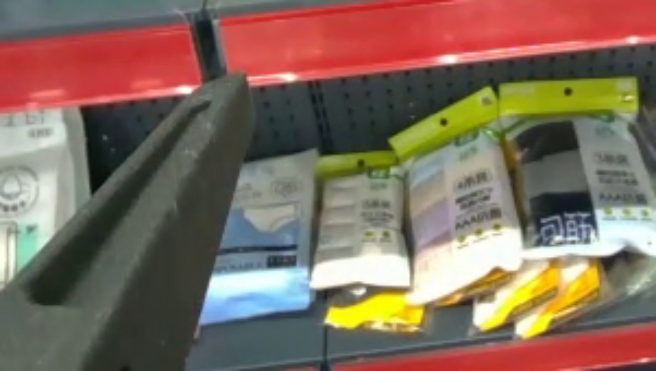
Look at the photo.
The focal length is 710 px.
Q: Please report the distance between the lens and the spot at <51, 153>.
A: ~77.9 centimeters
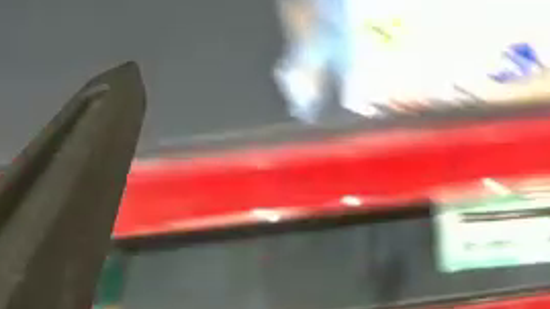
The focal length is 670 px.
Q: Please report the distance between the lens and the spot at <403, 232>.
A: ~69.3 centimeters
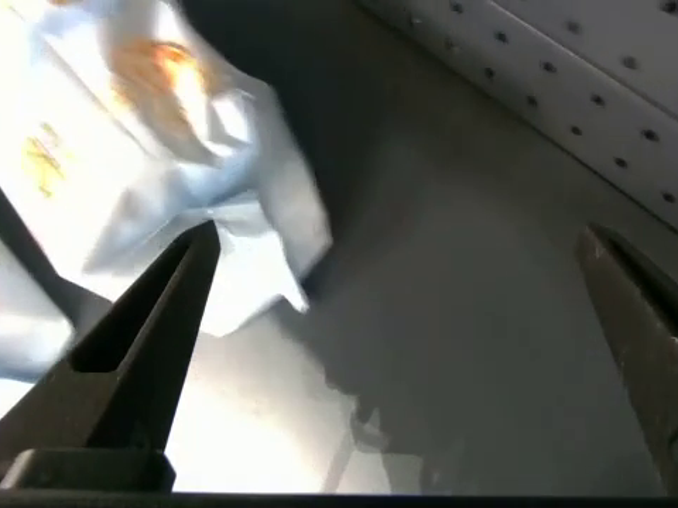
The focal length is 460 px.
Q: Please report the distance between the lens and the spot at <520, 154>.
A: ~21.7 centimeters
